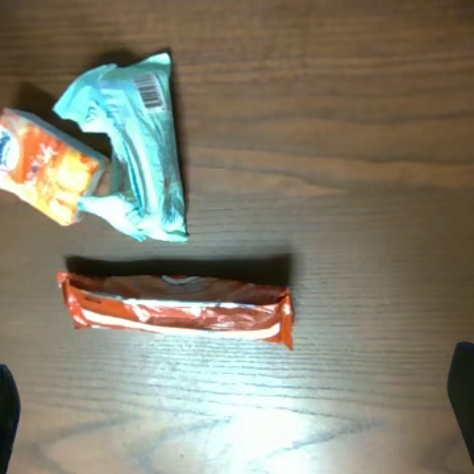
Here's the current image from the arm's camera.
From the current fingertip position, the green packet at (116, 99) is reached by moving 6.4 centimeters left, 3.9 centimeters up and 19.6 centimeters forward.
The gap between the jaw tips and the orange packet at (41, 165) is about 23.2 centimeters.
